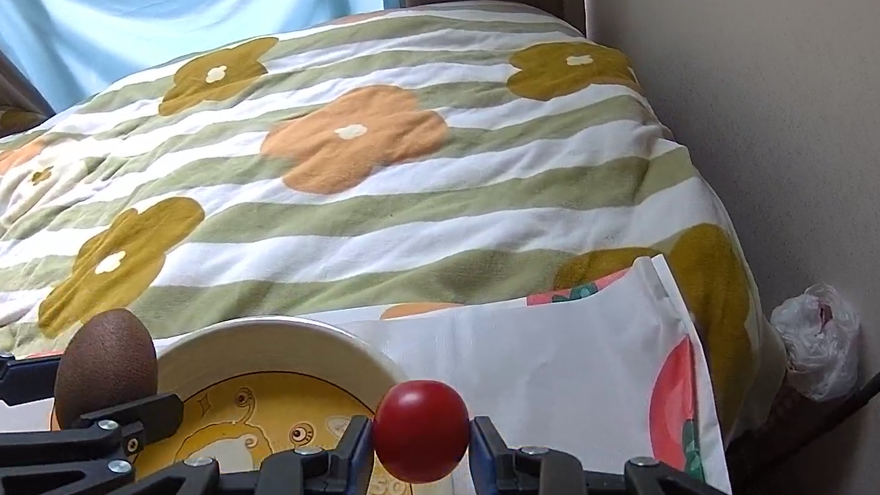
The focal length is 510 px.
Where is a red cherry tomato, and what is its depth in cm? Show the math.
Location: (423, 422)
Edges: (421, 380), (421, 482)
Span in pixels = 482 − 380 = 102 px
True span ≈ 2.9 cm
Distance from the camera = focal length × true span ÷ span in pixels = 510 × 2.9 ÷ 102 = 14.5 cm
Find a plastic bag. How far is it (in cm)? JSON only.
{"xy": [817, 324], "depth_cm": 52.2}
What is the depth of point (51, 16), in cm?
103.8
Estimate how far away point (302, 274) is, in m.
0.57
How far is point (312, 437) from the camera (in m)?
0.24
